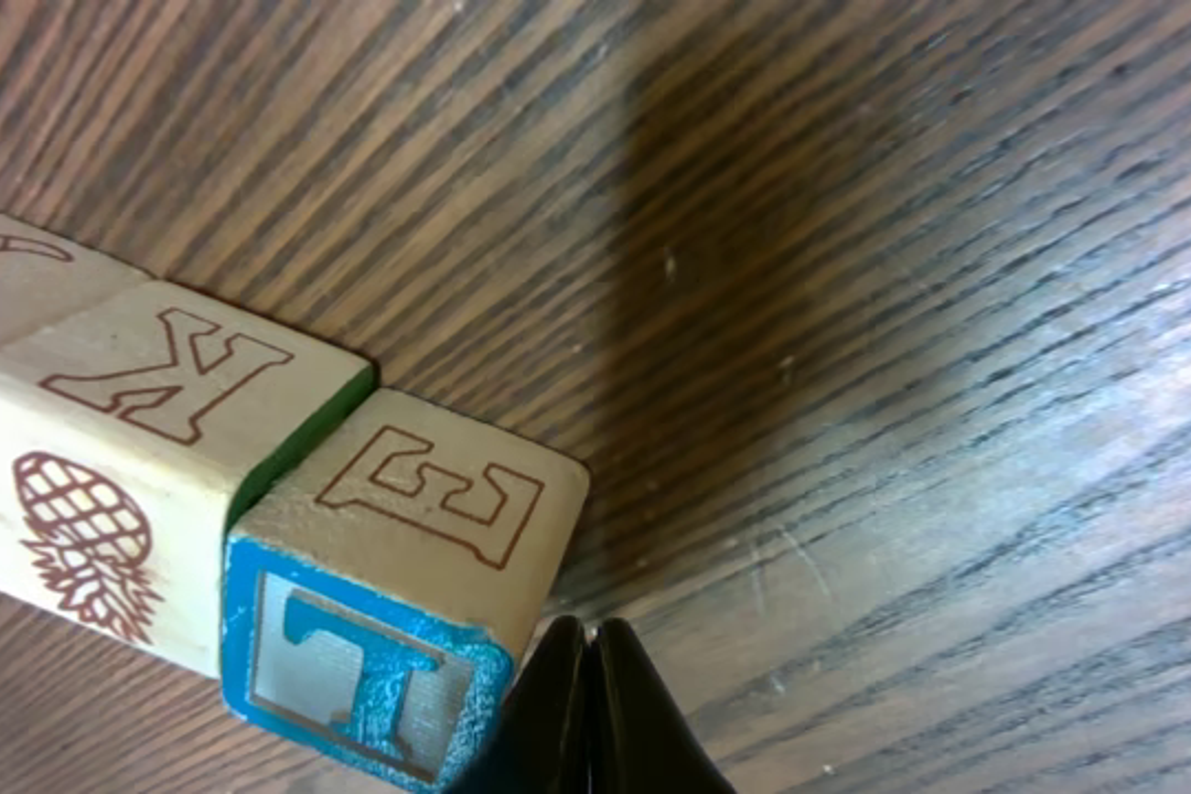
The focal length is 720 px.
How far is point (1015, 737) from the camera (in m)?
0.095
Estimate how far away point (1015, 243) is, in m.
0.068
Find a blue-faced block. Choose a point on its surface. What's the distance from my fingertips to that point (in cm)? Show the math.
Where the fingertips would meet: at (585, 656), depth ≈ 9.5 cm
Blue-faced block: at (395, 552), depth ≈ 7.2 cm
Ahead = object depth - fingertip depth = 7.2 - 9.5 = -2.3 cm
Right of the fingertips ≈ -1.9 cm
Down from the fingertips ≈ -1.9 cm
Total distance = √(ahead² + right² + down²) = √((-2.3)² + (-1.9)² + (-1.9)²) = 3.5 cm
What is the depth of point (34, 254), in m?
0.089
